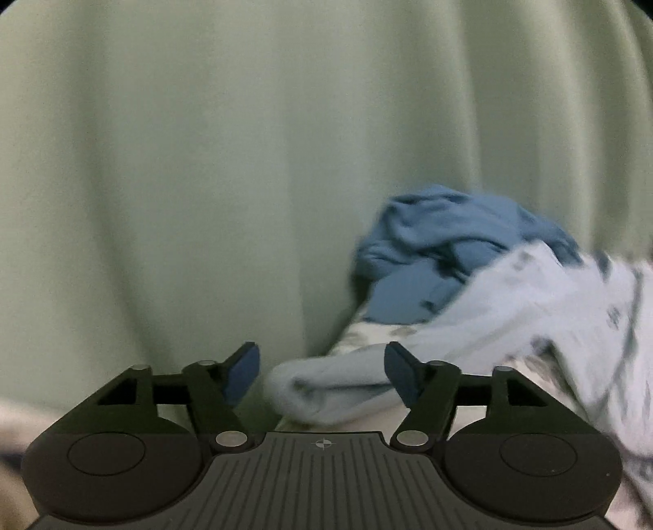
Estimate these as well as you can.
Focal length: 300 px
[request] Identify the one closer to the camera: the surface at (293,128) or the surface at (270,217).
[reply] the surface at (270,217)
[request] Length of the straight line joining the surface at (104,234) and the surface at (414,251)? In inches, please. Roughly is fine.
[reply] 14 inches
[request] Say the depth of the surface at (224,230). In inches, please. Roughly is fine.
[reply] 8 inches
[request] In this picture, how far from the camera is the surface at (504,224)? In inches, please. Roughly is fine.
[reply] 14 inches
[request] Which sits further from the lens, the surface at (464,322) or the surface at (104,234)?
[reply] the surface at (464,322)
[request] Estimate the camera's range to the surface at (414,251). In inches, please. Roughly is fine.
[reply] 15 inches
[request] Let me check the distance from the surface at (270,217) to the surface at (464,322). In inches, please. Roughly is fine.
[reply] 8 inches
